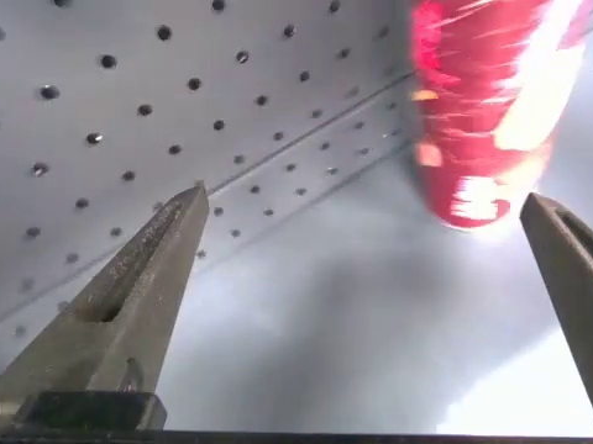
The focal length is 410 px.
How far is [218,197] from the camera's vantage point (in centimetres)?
23.8

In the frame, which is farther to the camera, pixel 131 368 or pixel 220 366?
pixel 220 366

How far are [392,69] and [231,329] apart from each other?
0.18 metres

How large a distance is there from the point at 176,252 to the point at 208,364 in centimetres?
14.3

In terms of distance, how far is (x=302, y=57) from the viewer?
20.4 cm

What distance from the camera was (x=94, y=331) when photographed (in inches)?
3.12

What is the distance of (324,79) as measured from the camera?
0.22 metres

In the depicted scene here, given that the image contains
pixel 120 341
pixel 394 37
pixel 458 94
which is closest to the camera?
pixel 120 341

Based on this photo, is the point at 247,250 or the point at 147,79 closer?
the point at 147,79

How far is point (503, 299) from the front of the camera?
0.689ft

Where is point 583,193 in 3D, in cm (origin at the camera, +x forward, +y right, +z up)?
(23.4, 17.8, 1.8)

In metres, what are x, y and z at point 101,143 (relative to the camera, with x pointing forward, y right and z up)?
(0.188, -0.086, 0.035)

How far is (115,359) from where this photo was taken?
0.08 metres

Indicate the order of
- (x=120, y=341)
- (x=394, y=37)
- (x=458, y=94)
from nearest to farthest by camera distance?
(x=120, y=341) < (x=458, y=94) < (x=394, y=37)

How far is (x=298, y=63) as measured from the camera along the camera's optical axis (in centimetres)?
20.6

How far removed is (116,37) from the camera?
0.532 feet

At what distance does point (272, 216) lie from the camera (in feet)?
0.88

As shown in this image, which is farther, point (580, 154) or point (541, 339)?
point (580, 154)

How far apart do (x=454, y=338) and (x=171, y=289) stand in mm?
159

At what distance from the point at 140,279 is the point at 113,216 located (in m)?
0.14

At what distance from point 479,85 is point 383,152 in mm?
114

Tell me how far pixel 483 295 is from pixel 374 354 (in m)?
0.07

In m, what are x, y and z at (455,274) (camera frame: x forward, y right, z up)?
(0.224, 0.092, -0.030)
